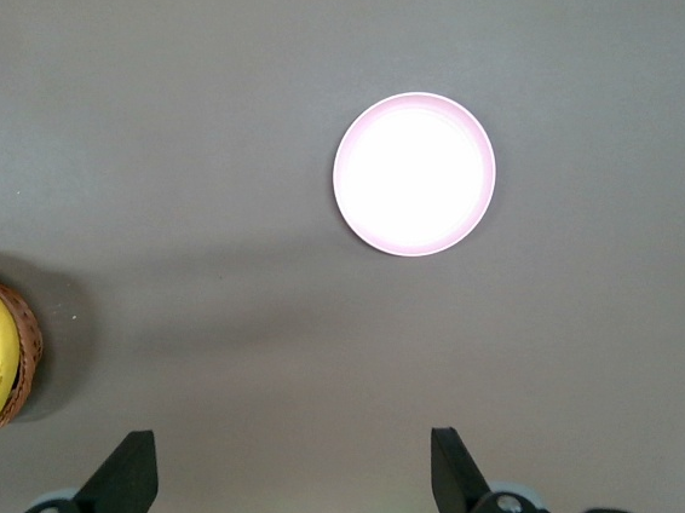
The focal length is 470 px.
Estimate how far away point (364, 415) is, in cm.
66.3
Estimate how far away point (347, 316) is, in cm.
63.4
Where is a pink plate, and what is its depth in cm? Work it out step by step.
Pixel: (414, 174)
Endpoints: (414, 92), (414, 257)
Apparent size = 257 - 92 = 165 px
Real size ≈ 20.0 cm
Depth = focal length · real size / apparent size = 470 · 20.0 / 165 = 57.0 cm
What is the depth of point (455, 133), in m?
0.576
